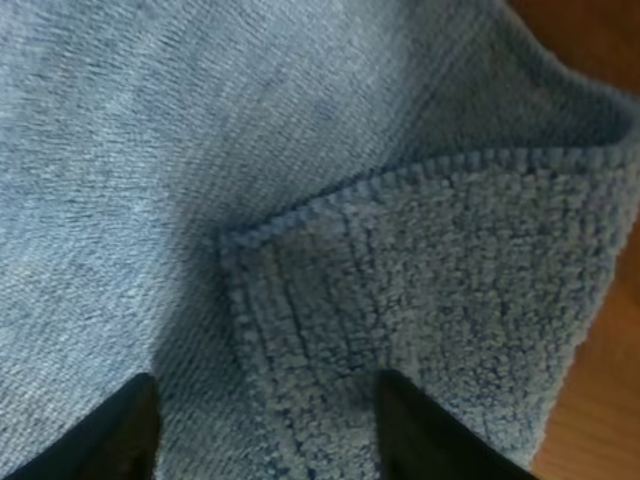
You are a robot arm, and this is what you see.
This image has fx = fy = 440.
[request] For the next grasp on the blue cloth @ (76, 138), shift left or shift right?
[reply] Left
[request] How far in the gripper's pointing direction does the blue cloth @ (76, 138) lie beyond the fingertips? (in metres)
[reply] 0.016 meters
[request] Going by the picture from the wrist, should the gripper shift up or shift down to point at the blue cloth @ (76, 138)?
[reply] Up
